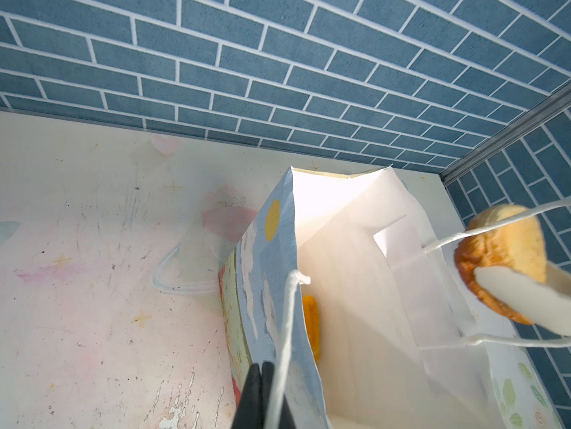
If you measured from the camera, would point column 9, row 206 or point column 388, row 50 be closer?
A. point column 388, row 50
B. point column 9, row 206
B. point column 9, row 206
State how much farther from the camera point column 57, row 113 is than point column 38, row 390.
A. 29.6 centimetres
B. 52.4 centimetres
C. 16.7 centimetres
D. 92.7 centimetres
C. 16.7 centimetres
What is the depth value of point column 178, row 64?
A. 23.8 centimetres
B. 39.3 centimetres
B. 39.3 centimetres
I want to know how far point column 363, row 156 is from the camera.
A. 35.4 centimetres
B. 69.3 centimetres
B. 69.3 centimetres
